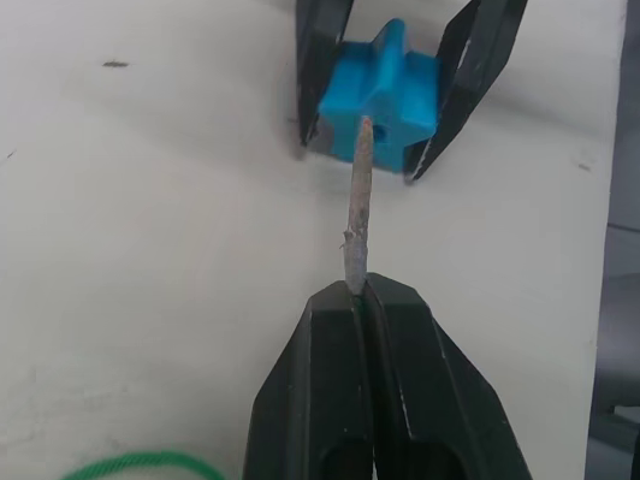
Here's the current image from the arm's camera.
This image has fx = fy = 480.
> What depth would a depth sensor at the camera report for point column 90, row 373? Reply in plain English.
The image puts point column 90, row 373 at a depth of 10.8 centimetres.
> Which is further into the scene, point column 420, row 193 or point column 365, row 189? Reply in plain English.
Of point column 420, row 193 and point column 365, row 189, the one farther from the camera is point column 420, row 193.
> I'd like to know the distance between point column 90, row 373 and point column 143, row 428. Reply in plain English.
Point column 143, row 428 lies at a distance from point column 90, row 373 of about 1.8 centimetres.
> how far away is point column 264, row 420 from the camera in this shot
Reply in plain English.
The image puts point column 264, row 420 at a depth of 6.3 centimetres.
